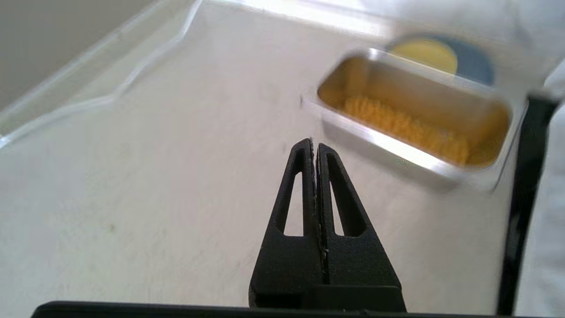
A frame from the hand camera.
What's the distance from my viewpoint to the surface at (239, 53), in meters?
0.572 m
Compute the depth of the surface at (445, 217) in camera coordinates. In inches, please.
14.2 in
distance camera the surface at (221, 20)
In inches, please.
25.5 in
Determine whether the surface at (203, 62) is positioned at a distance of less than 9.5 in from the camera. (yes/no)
no
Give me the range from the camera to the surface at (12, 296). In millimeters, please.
361 mm
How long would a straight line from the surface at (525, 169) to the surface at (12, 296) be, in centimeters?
69.9 cm
